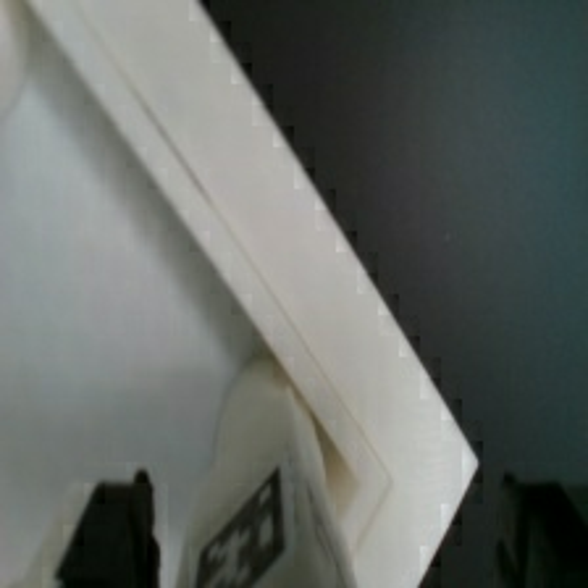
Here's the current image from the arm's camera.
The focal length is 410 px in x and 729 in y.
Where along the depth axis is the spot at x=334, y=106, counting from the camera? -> 13.8 cm
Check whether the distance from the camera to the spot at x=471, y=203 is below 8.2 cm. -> No
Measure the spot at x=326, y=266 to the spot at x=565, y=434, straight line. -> 11.4 cm
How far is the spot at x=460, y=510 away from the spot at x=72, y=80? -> 15.8 cm
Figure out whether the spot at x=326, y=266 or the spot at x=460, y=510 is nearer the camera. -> The spot at x=326, y=266
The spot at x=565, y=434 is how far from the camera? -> 16.2 cm
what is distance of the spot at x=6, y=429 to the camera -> 13.1 cm
